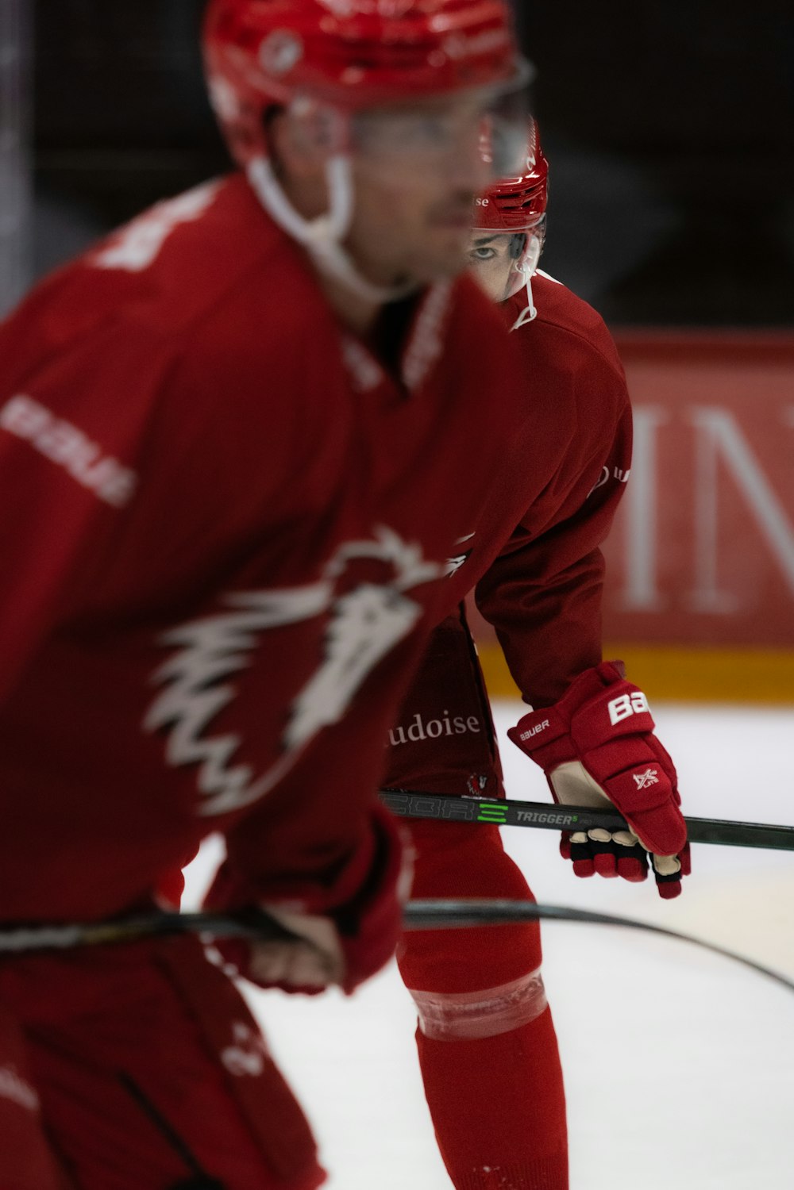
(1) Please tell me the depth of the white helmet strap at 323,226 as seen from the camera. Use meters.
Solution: 2.23 m
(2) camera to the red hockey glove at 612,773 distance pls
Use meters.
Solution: 3.18 m
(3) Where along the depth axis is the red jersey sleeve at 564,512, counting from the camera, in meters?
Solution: 3.26 m
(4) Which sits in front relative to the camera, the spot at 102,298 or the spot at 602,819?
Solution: The spot at 102,298
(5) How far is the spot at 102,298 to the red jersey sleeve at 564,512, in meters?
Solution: 1.20 m
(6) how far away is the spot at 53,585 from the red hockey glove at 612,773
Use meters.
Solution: 1.22 m
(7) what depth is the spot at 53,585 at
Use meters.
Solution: 2.12 m
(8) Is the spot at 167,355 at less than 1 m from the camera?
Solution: No
